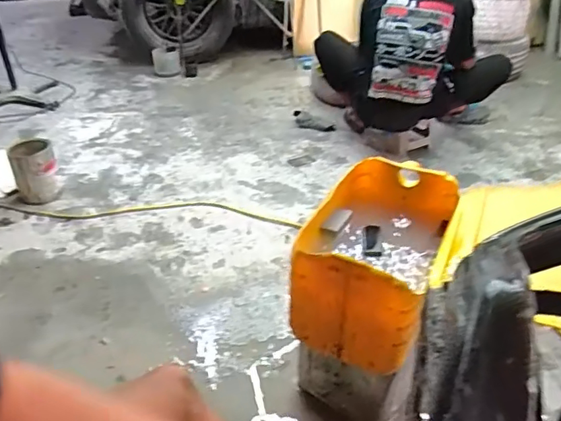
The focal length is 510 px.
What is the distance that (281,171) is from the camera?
7.405 ft

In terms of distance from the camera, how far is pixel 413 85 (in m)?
2.094

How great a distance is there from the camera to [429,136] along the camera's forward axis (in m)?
2.490

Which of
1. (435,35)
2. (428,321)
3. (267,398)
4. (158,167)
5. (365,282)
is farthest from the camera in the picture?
(158,167)

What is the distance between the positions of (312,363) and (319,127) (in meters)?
1.657

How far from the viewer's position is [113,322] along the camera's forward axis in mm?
1492

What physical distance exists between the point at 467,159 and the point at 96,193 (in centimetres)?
165.1

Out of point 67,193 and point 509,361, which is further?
point 67,193

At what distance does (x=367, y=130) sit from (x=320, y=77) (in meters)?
0.597

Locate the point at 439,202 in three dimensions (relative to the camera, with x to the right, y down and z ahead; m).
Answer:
(0.340, -0.016, 1.098)

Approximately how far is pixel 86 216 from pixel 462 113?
1.953m

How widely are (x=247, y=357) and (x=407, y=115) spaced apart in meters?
1.350

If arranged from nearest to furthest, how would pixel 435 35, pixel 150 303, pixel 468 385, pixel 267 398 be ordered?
pixel 468 385
pixel 267 398
pixel 150 303
pixel 435 35

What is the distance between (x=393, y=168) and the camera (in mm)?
1125

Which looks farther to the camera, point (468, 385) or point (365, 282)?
point (365, 282)

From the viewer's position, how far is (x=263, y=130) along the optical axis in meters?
2.614

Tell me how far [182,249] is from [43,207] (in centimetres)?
69.5

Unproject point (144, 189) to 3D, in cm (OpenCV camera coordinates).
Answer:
(-56.9, -8.7, 214.0)

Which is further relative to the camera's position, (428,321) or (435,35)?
(435,35)

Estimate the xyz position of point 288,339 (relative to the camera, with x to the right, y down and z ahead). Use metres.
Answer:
(0.021, 0.336, 1.335)

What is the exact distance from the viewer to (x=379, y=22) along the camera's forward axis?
2.017m

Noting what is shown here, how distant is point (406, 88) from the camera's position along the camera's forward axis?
6.936 feet

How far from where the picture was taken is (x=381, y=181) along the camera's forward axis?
1148 millimetres
